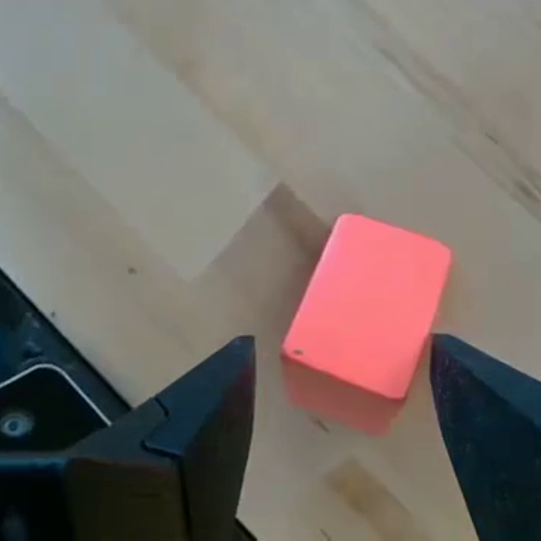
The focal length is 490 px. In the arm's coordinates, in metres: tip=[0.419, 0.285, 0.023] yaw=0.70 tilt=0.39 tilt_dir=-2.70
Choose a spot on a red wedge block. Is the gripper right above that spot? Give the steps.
Red wedge block: at (368, 305)
Where the gripper would land: (350, 354)
Offset right in the picture ≈ 0.002 m
Offset up in the picture ≈ 0.010 m
Picture right, in the arm's axes = (cos(yaw), sin(yaw)) = (cos(0.70), sin(0.70)) = (0.765, 0.644)
Picture up, in the arm's axes = (-sin(yaw), cos(yaw)) = (-0.644, 0.765)
Move = offset right * picture right + offset up * picture up = 0.002 * (0.765, 0.644) + 0.010 * (-0.644, 0.765) = (-0.005, 0.009) m
Goal = tip + move = (0.419, 0.285) + (-0.005, 0.009) = (0.414, 0.294) m
Length of the move = sqrt((-0.005)^2 + 0.009^2) = 0.010 m
Lined up (within 0.02 m)? 0.010 < 0.02, so yes
